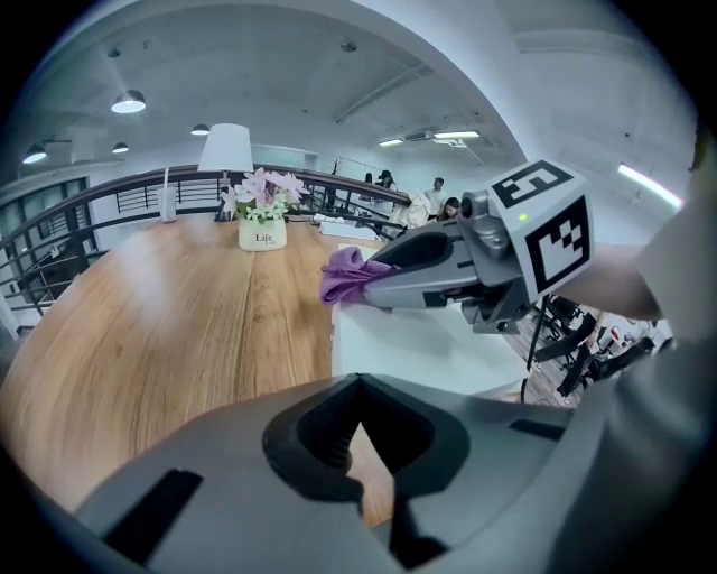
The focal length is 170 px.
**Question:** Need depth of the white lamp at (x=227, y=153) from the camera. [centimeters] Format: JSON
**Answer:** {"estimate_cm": 42}

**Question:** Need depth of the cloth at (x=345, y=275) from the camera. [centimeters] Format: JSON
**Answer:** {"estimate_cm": 16}

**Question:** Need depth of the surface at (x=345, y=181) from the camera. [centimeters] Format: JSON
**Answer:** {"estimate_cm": 94}

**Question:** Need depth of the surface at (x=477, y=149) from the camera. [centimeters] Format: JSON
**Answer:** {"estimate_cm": 287}

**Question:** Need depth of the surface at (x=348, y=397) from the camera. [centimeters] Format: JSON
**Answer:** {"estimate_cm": 9}

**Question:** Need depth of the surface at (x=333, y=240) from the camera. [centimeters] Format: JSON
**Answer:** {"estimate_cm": 58}

